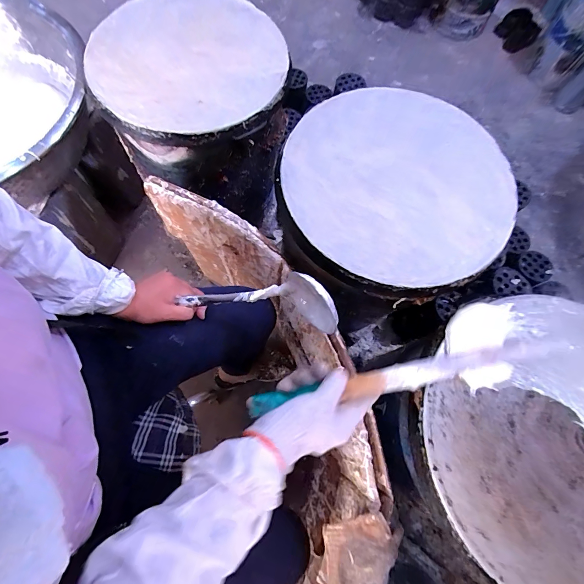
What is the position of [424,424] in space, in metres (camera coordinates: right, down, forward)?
(0.169, 0.169, 0.429)

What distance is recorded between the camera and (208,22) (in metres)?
0.665

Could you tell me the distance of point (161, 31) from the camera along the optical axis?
2.163ft

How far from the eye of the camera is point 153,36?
650 mm

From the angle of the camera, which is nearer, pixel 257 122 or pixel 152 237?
pixel 257 122

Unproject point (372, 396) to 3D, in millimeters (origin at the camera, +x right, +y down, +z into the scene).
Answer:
(99, 128, 411)

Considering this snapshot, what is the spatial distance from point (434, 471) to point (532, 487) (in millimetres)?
114

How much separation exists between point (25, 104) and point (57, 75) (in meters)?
0.152

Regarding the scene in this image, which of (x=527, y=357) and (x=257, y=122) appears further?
(x=257, y=122)

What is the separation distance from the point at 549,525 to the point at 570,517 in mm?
28

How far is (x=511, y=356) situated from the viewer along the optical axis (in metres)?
0.453

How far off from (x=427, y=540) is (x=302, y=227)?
3.305 feet

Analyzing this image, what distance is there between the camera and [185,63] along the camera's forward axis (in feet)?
2.060

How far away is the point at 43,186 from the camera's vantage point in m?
0.724

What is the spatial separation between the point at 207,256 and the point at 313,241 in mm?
440

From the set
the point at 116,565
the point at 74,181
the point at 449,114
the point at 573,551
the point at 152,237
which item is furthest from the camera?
the point at 152,237

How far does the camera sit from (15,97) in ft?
3.008

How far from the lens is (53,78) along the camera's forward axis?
88.6cm

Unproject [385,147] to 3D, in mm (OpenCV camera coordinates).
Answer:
(161, -251, 568)

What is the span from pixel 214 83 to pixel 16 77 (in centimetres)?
73.4

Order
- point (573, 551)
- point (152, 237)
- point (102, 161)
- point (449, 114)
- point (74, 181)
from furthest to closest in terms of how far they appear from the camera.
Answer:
1. point (152, 237)
2. point (102, 161)
3. point (74, 181)
4. point (449, 114)
5. point (573, 551)

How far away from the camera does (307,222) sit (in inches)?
19.58

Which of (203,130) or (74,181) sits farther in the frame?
(74,181)
